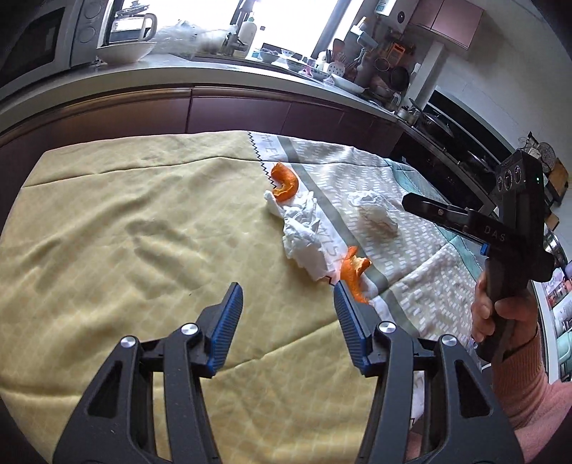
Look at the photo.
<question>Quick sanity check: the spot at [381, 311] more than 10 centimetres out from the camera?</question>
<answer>yes</answer>
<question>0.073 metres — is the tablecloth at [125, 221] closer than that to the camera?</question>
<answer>no</answer>
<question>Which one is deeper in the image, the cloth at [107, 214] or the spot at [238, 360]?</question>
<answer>cloth at [107, 214]</answer>
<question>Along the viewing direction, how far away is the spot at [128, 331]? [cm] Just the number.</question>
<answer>10.7</answer>
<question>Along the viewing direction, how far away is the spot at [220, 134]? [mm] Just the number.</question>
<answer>307</answer>
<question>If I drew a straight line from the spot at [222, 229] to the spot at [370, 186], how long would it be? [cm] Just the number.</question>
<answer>29.5</answer>
